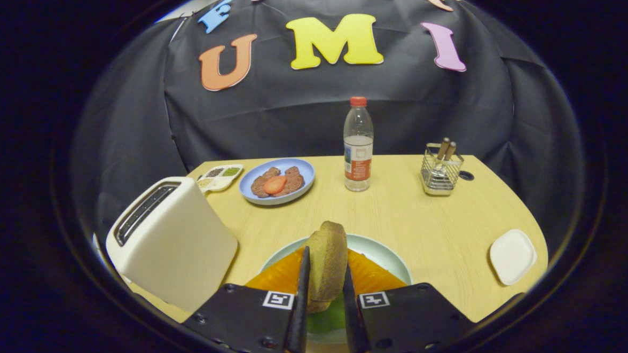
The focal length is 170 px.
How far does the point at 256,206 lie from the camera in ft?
1.26

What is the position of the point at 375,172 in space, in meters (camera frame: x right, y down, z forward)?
(0.173, -0.013, 0.463)

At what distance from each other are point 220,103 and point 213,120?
9.9 cm

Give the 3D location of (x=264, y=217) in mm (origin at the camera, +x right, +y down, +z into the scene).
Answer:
(-109, 100, 352)

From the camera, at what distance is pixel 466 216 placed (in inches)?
9.72

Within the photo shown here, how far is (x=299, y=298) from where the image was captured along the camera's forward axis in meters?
0.07

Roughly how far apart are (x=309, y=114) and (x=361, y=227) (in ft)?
1.76

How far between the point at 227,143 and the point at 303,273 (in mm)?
818

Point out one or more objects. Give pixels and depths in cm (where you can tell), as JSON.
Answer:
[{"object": "white tray", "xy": [511, 256]}, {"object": "leafy greens", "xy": [327, 317]}, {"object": "blue plate", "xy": [276, 183], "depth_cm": 42.7}, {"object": "wire caddy", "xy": [441, 171]}, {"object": "toaster", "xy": [167, 240]}, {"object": "water bottle", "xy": [358, 146]}]

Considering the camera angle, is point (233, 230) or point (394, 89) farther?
point (394, 89)

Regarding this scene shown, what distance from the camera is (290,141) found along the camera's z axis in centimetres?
72.0

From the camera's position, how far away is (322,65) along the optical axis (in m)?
0.53

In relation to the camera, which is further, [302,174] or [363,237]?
[302,174]

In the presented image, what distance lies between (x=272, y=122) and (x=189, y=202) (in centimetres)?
58.6

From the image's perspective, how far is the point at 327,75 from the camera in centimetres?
55.1

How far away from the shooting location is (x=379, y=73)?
0.50 meters

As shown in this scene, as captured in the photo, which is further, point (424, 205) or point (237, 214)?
point (237, 214)

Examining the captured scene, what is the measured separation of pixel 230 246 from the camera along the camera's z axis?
242 millimetres
